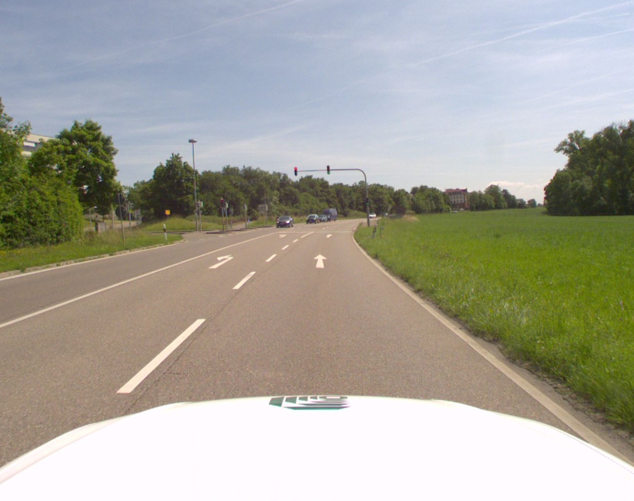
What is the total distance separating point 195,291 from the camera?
1004cm

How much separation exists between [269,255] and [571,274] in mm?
10813

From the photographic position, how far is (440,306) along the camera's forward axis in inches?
318

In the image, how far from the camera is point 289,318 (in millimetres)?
7298

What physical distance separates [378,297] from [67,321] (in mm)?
5335

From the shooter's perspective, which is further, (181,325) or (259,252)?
(259,252)

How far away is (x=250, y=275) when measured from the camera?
40.5 feet

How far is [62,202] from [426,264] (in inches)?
1014

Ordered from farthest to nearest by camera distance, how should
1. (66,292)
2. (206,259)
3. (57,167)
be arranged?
1. (57,167)
2. (206,259)
3. (66,292)

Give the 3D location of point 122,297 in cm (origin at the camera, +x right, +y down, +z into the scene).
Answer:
(-373, 87, 914)

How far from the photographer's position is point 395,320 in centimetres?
714

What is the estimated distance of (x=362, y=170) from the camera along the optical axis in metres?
48.0

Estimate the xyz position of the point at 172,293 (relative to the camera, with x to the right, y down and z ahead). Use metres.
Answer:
(-2.92, 0.84, 9.67)

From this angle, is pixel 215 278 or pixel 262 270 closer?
pixel 215 278

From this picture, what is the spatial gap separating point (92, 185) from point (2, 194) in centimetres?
1559

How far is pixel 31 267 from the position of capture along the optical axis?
49.0ft

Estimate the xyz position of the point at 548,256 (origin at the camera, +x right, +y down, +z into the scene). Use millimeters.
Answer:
(6519, 123, 13912)

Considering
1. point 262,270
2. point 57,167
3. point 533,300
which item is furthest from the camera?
point 57,167

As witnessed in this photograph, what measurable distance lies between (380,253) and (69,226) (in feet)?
72.9

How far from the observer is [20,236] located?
85.0 ft

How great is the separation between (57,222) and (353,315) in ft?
89.9

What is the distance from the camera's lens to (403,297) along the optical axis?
9043mm

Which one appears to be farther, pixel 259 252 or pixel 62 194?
pixel 62 194
